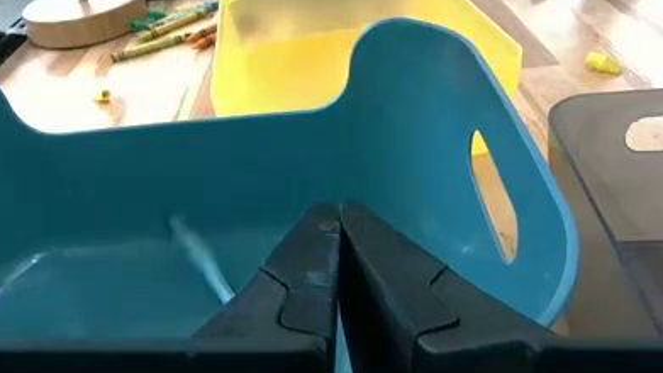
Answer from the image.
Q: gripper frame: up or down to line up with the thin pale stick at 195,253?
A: Down
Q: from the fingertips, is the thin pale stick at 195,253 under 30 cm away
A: Yes
